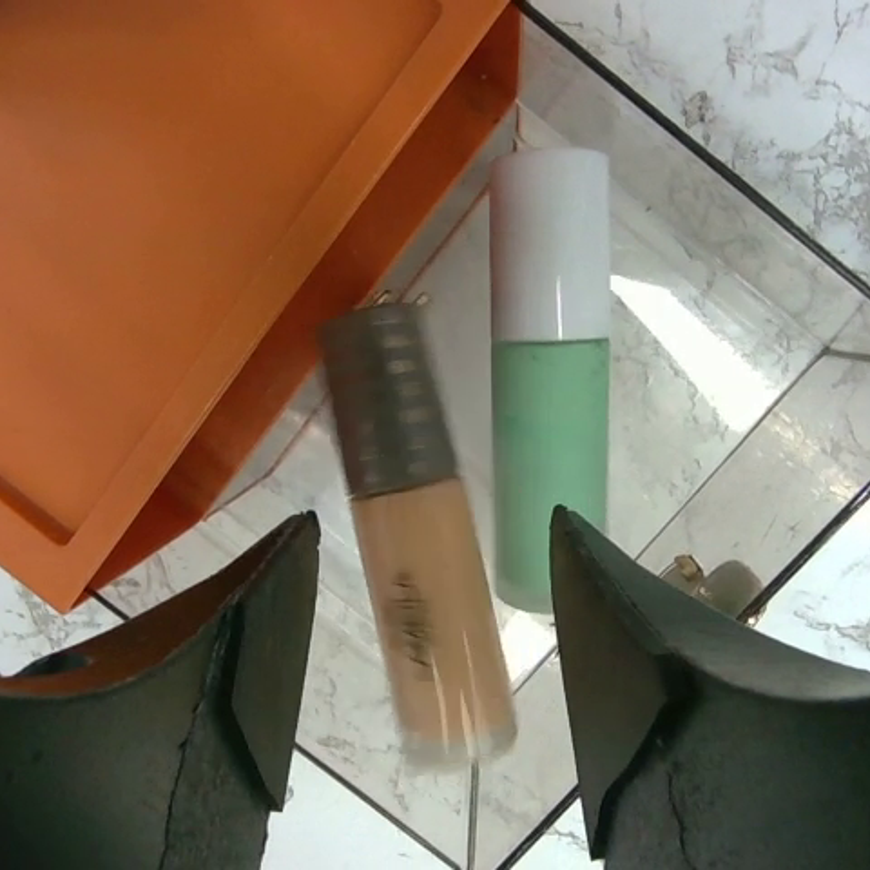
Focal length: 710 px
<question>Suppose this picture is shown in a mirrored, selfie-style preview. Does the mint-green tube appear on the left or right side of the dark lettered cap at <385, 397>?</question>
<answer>Left</answer>
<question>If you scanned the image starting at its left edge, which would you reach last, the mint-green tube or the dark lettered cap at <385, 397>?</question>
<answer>The mint-green tube</answer>
